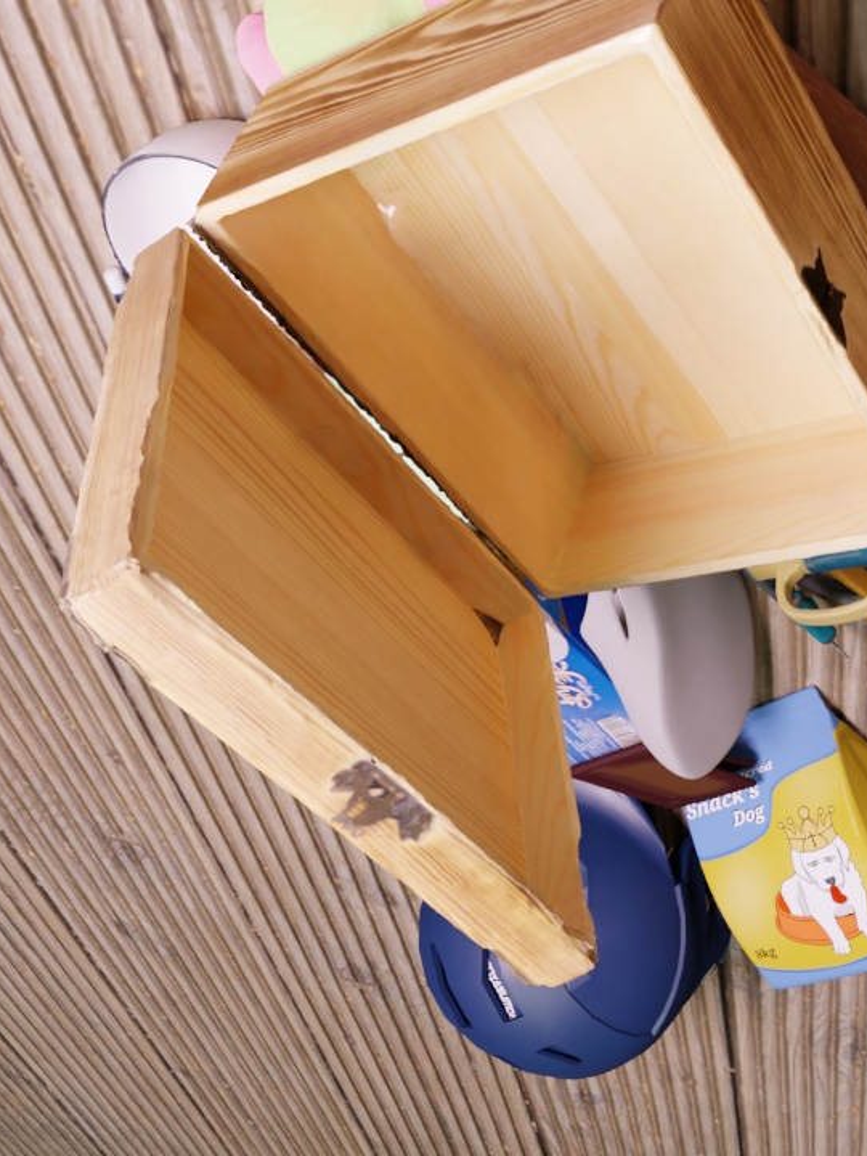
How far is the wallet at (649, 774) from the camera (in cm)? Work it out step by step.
Edges: (581, 762), (744, 789)
Real size ≈ 11.6 cm
Apparent size = √((744 − 581)² + (789 − 762)²) = 165 px
Focal length ≈ 1470 px
Distance from the camera = focal length × real size ÷ apparent size = 1470 × 11.6 ÷ 165 = 103.3 cm
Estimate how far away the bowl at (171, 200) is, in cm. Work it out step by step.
Edges: (243, 122), (105, 281)
Real size ≈ 11.5 cm
Apparent size = √((243 − 105)² + (281 − 122)²) = 211 px
Distance from the camera = focal length × real size ÷ apparent size = 1470 × 11.5 ÷ 211 = 80.1 cm
